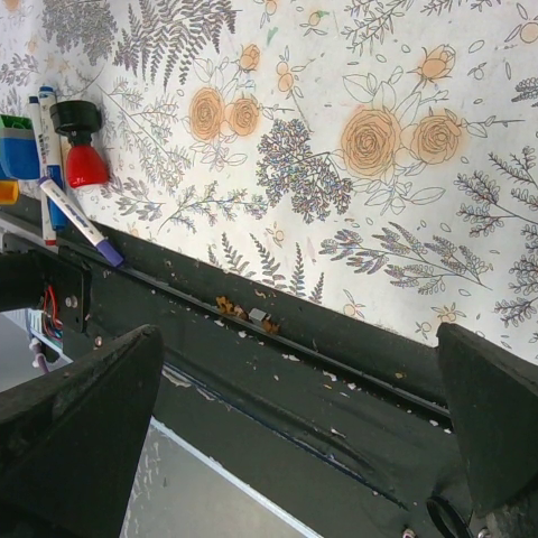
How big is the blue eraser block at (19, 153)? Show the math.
True size ≈ 4.2 cm
Opposite edges: (19, 139), (19, 179)
Size in pixels = 179 − 139 = 40 px
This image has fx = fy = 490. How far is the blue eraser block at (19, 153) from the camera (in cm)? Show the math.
Depth = focal length × true size / size in pixels = 490 × 4.2 / 40 = 51.5 cm
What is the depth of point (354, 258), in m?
0.303
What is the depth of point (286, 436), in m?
0.352
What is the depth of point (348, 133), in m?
0.296
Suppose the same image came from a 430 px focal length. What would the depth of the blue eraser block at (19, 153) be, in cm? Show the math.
Depth = focal length × true size / size in pixels = 430 × 4.2 / 40 = 45.1 cm
